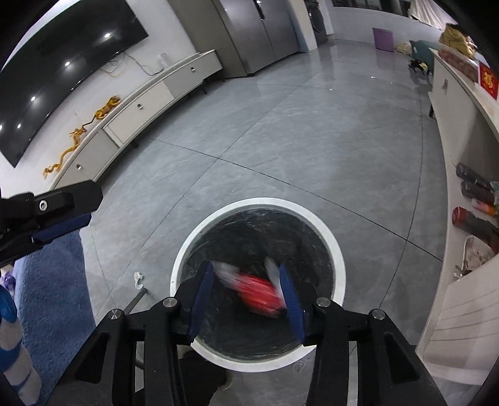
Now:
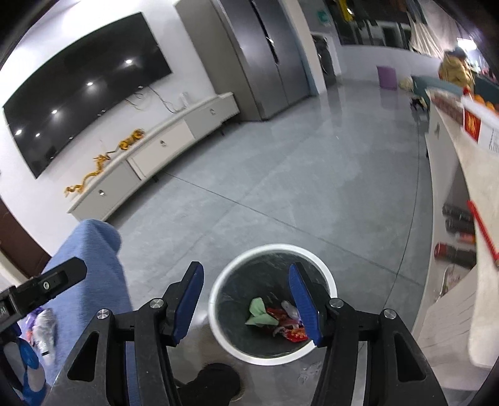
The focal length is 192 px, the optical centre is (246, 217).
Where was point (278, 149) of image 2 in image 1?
[265, 101]
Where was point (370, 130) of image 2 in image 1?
[366, 85]
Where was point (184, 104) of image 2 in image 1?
[163, 66]
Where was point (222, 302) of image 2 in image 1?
[189, 278]
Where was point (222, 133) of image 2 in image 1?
[205, 91]
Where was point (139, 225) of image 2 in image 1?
[118, 195]
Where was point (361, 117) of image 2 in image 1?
[356, 72]
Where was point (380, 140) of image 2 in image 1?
[378, 94]
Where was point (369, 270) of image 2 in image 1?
[374, 233]
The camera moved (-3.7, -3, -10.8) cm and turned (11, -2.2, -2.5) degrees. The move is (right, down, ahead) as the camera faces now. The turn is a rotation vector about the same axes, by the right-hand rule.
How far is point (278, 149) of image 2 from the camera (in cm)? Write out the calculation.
In image 1: (265, 101)
Lens distortion: too large to triangulate
Depth ≈ 122.8 cm
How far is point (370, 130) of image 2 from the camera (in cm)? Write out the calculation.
In image 1: (366, 85)
Lens distortion: too large to triangulate
Depth ≈ 108.4 cm
